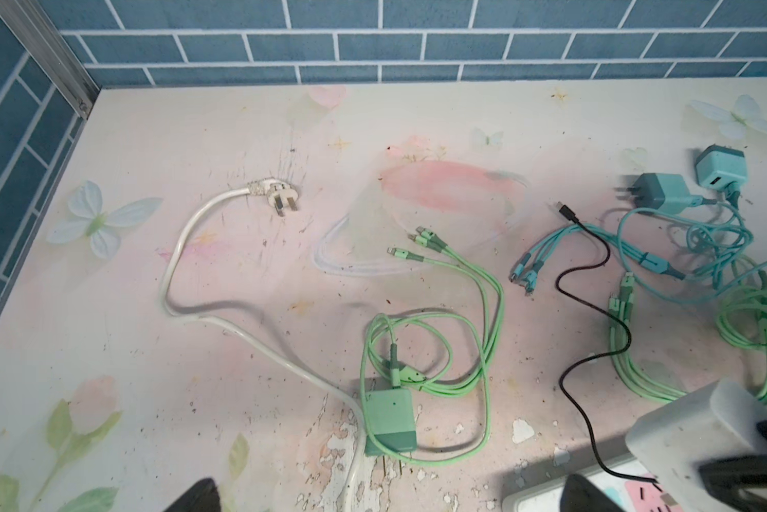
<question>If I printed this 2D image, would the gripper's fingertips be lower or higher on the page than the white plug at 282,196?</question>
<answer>The gripper's fingertips are lower in the 2D image.</answer>
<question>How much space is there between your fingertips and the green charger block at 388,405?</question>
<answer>Estimated at 0.191 m.</answer>
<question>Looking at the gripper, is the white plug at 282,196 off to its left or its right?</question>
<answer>Easy: left.</answer>
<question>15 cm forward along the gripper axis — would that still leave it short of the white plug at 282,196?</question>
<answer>Yes.</answer>
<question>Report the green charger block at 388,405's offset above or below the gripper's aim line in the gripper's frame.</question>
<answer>Move 0.116 m down.</answer>
